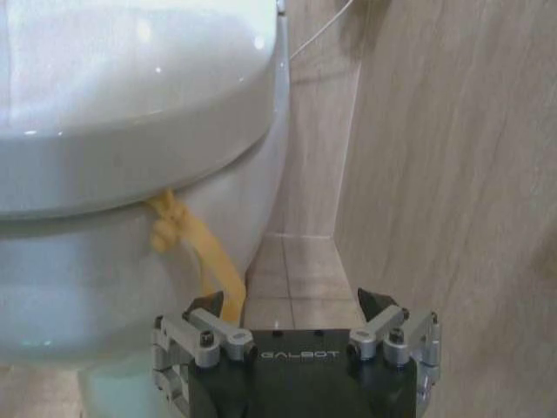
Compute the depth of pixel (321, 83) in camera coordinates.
32 in.
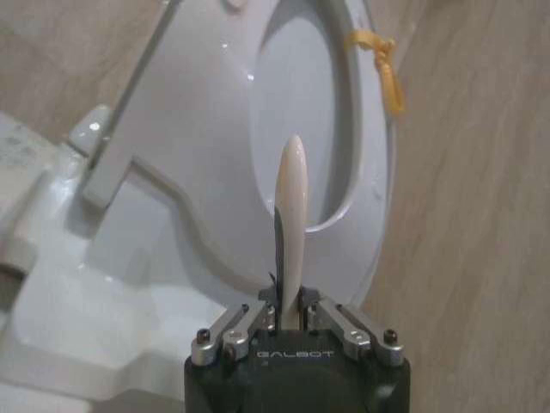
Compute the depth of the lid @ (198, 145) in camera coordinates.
12 in.
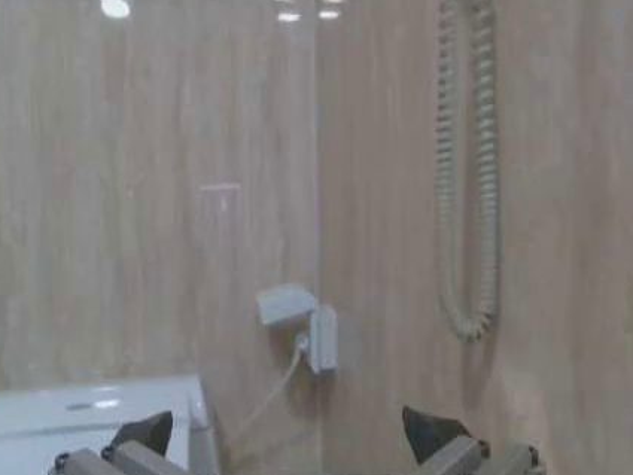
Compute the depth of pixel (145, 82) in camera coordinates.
35 in.
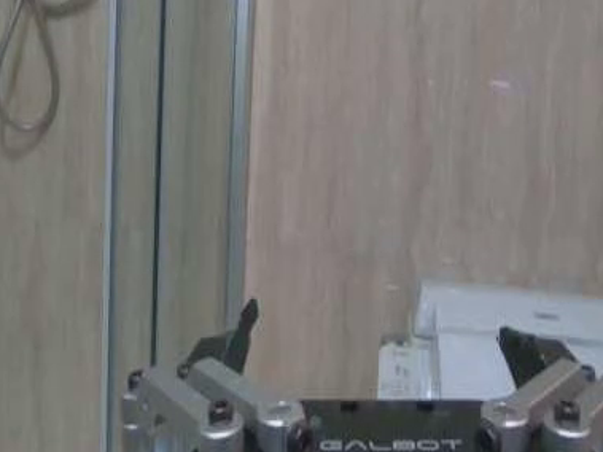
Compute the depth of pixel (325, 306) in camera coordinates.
43 in.
